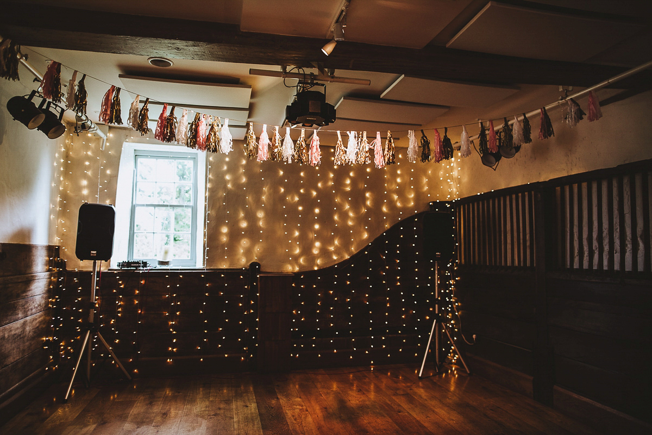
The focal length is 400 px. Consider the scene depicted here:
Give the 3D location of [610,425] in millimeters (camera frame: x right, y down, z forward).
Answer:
(2188, 1598, 3049)

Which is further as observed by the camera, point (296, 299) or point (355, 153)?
point (296, 299)

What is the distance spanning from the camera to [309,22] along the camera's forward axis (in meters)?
2.42

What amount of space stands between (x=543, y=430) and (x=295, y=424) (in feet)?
6.37

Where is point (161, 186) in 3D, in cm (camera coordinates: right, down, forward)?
(-212, -40, 510)

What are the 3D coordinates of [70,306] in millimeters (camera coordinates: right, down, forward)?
(-2783, 969, 4324)

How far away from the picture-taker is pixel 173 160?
5.18 meters

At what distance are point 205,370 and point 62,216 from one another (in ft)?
7.83

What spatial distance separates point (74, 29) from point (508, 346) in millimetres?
4614

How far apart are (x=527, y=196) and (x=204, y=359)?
3972mm

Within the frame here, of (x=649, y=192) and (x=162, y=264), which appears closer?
(x=649, y=192)

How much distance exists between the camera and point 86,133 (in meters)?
4.65

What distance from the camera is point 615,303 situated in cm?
310

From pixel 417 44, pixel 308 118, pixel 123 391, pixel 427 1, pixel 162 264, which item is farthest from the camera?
pixel 162 264

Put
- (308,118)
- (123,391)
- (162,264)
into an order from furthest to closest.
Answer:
(162,264), (123,391), (308,118)

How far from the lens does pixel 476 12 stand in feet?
7.84

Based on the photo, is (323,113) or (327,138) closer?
(323,113)

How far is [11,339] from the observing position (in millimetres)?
3320

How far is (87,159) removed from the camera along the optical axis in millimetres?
4660

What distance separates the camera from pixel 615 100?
343 cm

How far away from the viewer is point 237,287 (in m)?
4.79

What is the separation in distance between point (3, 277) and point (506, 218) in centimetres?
480

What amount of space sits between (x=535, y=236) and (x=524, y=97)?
4.45ft
